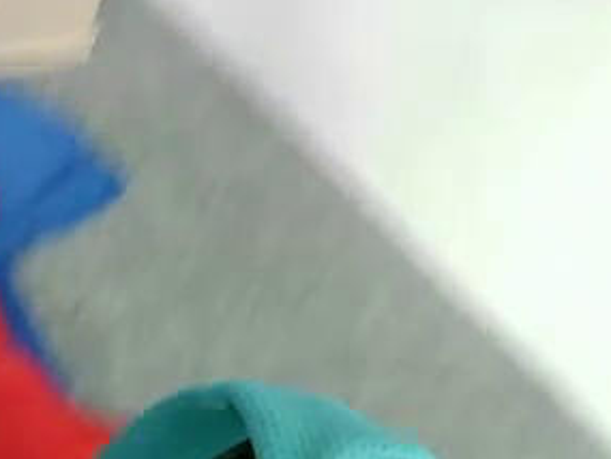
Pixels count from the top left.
> What's the camera's distance to the blue shirt at x=39, y=179 in centimeters?
49.2 cm.
> Check whether the distance from the camera to the point at x=123, y=249 exceeds 20 cm. Reply YES or NO.
YES.
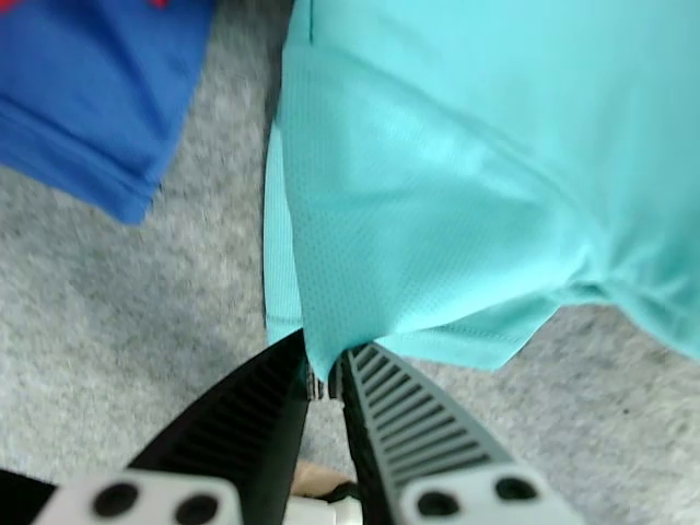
> What's the camera's distance to the blue shirt at x=100, y=86 in centimeters?
16.3 cm.
> Check whether the distance from the camera to the point at x=535, y=428 exceeds 40 cm. Reply YES or NO.
NO.
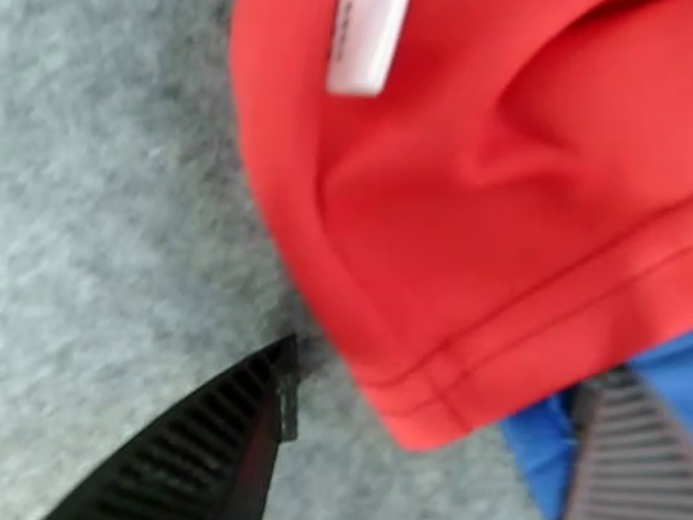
> What's the camera's distance to the red shirt at x=519, y=125 in centimeters?
10.8 cm.
> Check whether the distance from the camera to the white label at x=369, y=35 exceeds 20 cm. Reply YES or NO.
NO.
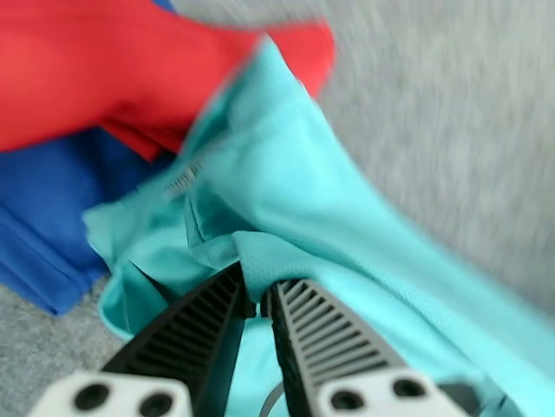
> What's the camera's distance to the blue shirt at x=52, y=235 in centimeters?
17.7 cm.
> Check whether the distance from the camera to the point at x=347, y=43 exceeds 16 cm. Reply YES or NO.
YES.
